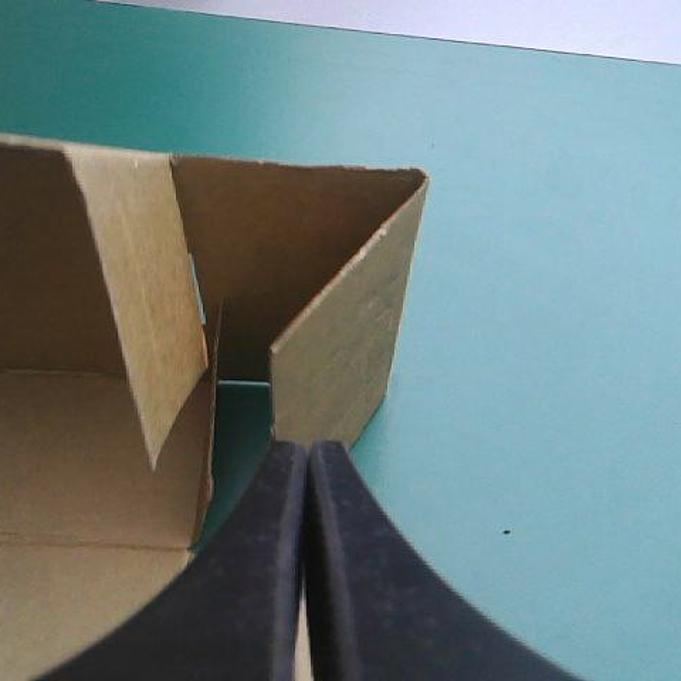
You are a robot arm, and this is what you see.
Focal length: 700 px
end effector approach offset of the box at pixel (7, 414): 241 mm
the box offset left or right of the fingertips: 163 mm left
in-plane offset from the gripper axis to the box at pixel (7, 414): 163 mm left / 121 mm down
